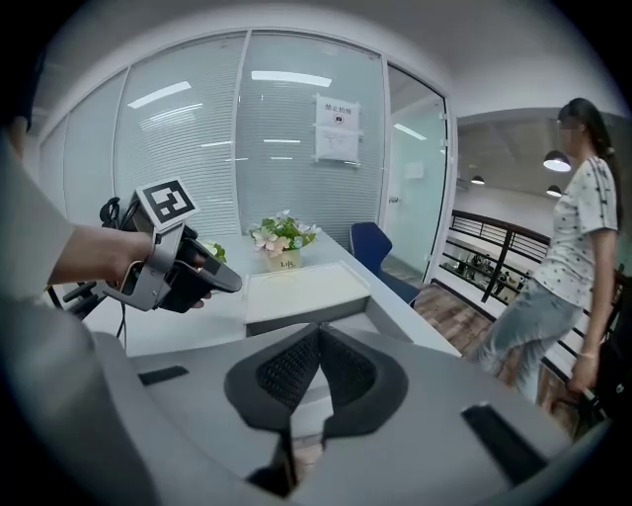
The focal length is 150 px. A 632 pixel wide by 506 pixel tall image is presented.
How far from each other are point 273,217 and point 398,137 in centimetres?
238.3

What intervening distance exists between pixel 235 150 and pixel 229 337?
3.362 feet

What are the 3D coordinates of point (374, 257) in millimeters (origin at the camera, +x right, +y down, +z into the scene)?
(427, 47, 1100)

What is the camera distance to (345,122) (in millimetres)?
859

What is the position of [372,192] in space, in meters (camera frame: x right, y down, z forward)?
(0.437, -0.481, 1.127)

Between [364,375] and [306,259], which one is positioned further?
[306,259]

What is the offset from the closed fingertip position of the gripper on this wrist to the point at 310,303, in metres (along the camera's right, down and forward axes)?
(-0.008, 0.041, 0.150)

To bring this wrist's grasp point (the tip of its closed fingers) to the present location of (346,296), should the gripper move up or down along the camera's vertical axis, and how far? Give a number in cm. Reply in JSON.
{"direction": "down", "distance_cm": 3.3}

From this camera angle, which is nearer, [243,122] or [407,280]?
[243,122]

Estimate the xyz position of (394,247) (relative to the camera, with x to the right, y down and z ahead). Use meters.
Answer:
(1.217, -0.060, 2.251)

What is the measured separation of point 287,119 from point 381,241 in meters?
1.104

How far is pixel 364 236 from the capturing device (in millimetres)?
1041

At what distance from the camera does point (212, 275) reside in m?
0.174

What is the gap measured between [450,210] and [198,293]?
2.221 m

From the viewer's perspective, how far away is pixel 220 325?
0.272 m

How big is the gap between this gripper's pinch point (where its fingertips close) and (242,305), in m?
0.177

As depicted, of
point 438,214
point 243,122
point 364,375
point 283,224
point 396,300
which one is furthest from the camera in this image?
point 438,214

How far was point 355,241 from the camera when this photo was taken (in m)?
0.985

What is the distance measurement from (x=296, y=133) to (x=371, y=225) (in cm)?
84.8

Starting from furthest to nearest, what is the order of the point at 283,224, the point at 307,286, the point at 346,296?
the point at 283,224 → the point at 307,286 → the point at 346,296

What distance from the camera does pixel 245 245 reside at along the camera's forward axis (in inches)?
29.91

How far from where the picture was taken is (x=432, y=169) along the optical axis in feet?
4.738

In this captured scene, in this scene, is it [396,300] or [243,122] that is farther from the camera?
[243,122]

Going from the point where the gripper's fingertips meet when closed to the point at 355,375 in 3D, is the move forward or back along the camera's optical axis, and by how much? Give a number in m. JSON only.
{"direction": "back", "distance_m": 0.040}

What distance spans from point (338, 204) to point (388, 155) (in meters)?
0.609

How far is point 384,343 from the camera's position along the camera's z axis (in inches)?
2.75

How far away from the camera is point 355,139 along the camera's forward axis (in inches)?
36.51
